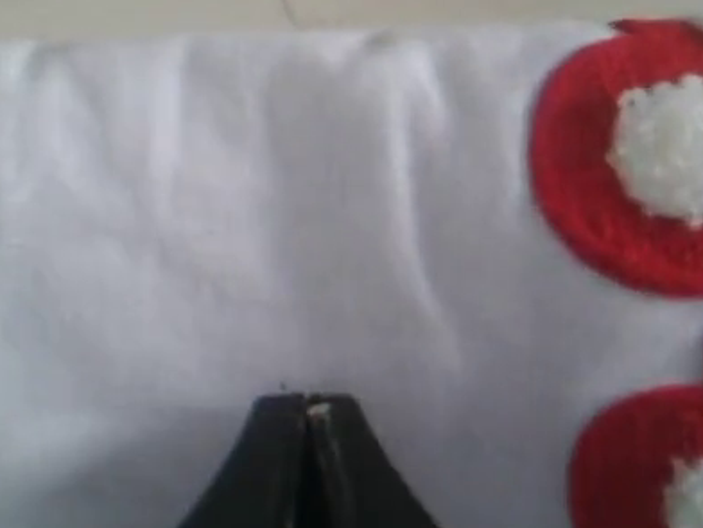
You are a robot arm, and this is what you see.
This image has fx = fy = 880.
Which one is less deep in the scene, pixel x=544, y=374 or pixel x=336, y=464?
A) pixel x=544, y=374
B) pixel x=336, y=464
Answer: B
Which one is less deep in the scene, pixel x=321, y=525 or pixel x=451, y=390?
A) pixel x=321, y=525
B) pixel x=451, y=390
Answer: A
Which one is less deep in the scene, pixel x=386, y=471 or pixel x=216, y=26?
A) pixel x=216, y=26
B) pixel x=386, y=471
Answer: B
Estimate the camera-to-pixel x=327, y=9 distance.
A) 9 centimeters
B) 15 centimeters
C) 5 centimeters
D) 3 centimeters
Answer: B
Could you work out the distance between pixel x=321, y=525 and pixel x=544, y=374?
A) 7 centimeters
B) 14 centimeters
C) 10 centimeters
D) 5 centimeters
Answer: D
